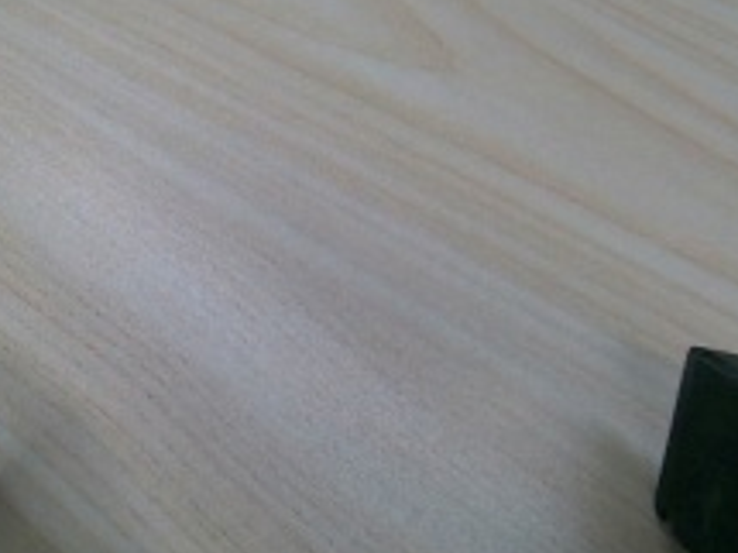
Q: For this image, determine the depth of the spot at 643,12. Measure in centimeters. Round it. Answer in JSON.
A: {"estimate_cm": 16}
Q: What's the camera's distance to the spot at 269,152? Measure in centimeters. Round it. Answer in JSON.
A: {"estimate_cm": 13}
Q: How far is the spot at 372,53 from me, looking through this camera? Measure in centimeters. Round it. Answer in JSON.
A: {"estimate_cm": 14}
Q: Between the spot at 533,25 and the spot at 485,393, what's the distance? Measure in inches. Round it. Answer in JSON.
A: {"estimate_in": 3}
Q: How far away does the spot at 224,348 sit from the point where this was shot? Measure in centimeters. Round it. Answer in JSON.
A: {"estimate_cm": 11}
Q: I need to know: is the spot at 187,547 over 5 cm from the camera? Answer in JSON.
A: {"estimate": true}
